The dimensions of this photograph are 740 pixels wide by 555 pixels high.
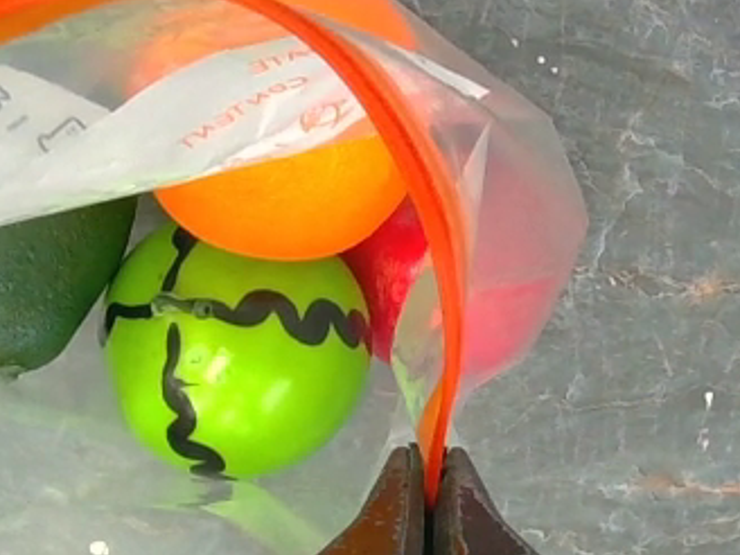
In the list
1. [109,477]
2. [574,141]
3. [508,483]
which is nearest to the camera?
[109,477]

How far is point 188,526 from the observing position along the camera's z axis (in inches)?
14.25

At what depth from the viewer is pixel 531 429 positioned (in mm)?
396

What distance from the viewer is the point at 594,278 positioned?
39.0 cm

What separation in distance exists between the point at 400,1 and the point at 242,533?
0.223 meters

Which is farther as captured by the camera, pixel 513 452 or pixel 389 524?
pixel 513 452

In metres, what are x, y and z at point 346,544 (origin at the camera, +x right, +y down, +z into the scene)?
(-0.003, 0.031, 0.099)

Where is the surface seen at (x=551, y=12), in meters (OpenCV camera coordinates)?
(0.074, -0.107, 0.362)

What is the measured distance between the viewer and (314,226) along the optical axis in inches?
9.56

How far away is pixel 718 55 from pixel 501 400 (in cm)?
17.9

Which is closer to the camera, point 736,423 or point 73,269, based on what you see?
point 73,269

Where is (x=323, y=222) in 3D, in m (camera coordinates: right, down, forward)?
(-0.012, -0.015, 0.242)

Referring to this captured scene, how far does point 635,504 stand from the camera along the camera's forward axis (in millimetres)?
420

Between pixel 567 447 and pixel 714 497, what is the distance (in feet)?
0.311

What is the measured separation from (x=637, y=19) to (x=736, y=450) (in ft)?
0.713

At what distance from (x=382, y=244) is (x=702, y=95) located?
18.9 centimetres

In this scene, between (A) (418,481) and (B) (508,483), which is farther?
(B) (508,483)

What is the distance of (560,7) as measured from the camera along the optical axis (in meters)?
0.362

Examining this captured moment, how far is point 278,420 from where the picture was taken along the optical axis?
10.07 inches

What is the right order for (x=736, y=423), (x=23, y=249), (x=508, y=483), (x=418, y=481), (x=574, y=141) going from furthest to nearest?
(x=736, y=423)
(x=508, y=483)
(x=574, y=141)
(x=23, y=249)
(x=418, y=481)

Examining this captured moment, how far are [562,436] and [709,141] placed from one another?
15.0 cm

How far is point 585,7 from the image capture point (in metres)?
0.365

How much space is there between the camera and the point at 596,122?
376mm
